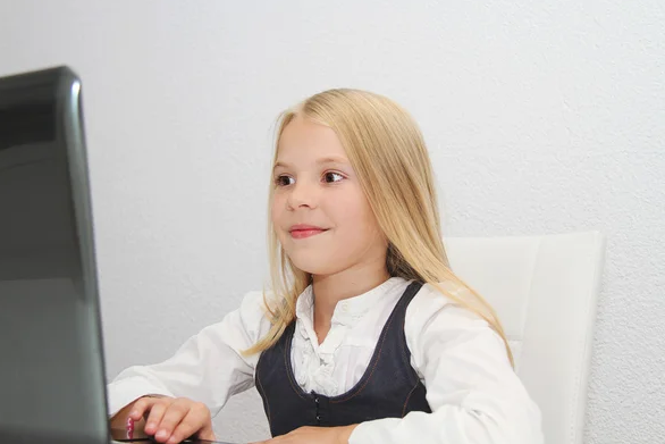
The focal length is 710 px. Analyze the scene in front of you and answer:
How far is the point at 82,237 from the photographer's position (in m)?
0.33

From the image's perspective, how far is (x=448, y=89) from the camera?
1.35 meters

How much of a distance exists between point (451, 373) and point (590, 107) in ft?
2.25

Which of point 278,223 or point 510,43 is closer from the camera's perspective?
point 278,223

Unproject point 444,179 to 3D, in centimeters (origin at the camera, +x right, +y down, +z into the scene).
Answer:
(21, -8, 135)

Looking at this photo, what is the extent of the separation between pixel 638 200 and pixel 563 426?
1.74ft

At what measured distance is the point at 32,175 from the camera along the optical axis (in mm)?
332

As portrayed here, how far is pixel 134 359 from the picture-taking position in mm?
1769

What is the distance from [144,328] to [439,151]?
875 millimetres

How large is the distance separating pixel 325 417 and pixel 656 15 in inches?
33.4

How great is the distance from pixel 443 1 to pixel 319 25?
0.91 ft

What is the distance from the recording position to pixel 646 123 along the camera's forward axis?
1171mm

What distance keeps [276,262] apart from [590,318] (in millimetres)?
436

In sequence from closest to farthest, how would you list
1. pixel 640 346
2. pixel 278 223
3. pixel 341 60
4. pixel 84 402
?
pixel 84 402
pixel 278 223
pixel 640 346
pixel 341 60

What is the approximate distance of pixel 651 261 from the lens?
3.82 feet

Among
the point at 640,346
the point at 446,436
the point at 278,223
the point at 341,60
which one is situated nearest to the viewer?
the point at 446,436

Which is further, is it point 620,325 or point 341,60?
point 341,60

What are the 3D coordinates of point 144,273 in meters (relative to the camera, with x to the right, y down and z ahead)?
(-0.46, 0.13, 1.76)

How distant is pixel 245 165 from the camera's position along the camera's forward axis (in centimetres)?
160

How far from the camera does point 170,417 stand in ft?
2.33

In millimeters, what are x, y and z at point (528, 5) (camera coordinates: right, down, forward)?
(349, -387, 1276)

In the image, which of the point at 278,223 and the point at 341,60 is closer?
the point at 278,223

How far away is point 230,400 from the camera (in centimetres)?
161
